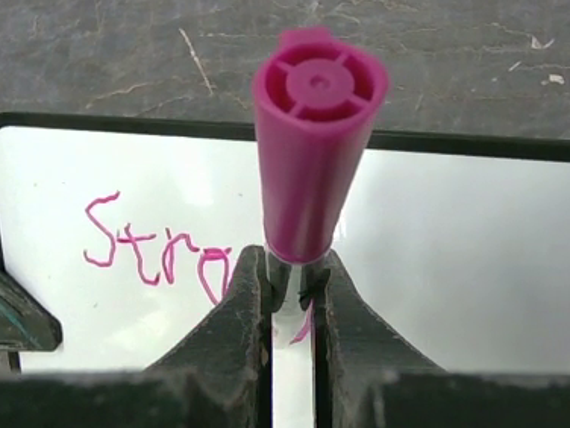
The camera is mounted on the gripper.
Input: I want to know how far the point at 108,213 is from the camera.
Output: 9.1 in.
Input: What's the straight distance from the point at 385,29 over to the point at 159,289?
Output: 8.8 in.
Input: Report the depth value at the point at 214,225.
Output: 8.3 in.
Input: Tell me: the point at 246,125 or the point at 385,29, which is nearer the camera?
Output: The point at 246,125.
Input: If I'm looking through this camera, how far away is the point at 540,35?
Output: 12.7 in.
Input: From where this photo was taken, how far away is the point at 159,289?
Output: 9.0 in.
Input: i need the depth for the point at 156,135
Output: 8.3 in.
